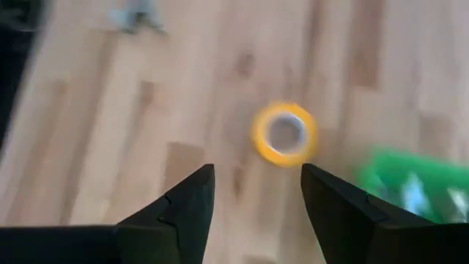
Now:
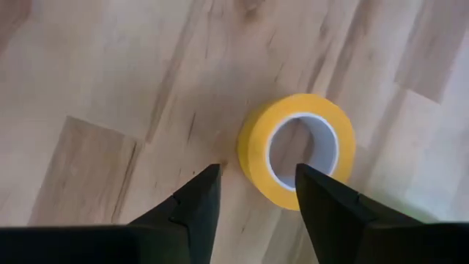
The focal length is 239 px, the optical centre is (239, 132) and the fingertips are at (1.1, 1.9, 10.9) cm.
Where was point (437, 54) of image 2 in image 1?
[366, 61]
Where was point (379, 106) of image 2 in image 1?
[335, 102]
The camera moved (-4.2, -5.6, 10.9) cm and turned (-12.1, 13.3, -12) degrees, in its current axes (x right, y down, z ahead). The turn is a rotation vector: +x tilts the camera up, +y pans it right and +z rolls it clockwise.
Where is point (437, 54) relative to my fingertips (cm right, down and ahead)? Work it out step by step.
In image 1: (366, 61)
Lens distortion: small
Without the rotation = (366, 61) rotated by (12.1, -13.3, 12) degrees = (325, 35)
Disparity in x = 325 - 437 = -112 px
Pixels from centre = 325 - 239 = 86 px
Depth = (focal length * move right - pixels from centre * move ahead) / disparity = (239 * (-4.2) - 86 * 10.9) / (-112) = (-1003.8 - 937.4) / (-112) = -1941.2 / (-112) = 17.3 cm
Right of the camera ~ 14.6 cm
Down from the camera ~ -5.7 cm
From the fingertips = (right, down, depth) - fingertips = (14.6, -5.7, 17.3) - (1.1, 1.9, 10.9) = (13.5, -7.6, 6.4) cm
Between the fingers? no
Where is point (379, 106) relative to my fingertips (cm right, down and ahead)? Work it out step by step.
In image 1: (335, 102)
Lens distortion: small
Without the rotation = (335, 102) rotated by (12.1, -13.3, 12) degrees = (287, 67)
Disparity in x = 287 - 379 = -92 px
Pixels from centre = 287 - 239 = 48 px
Depth = (focal length * move right - pixels from centre * move ahead) / disparity = (239 * (-4.2) - 48 * 10.9) / (-92) = (-1003.8 - 523.2) / (-92) = -1527 / (-92) = 16.6 cm
Right of the camera = (x - centre x) * depth / focal length = (379 - 239) * 16.6 / 239 = 9.7 cm
Down from the camera = (y - centre y) * depth / focal length = (106 - 132) * 16.6 / 239 = -1.8 cm
From the fingertips = (right, down, depth) - fingertips = (9.7, -1.8, 16.6) - (1.1, 1.9, 10.9) = (8.6, -3.7, 5.7) cm
Between the fingers? no
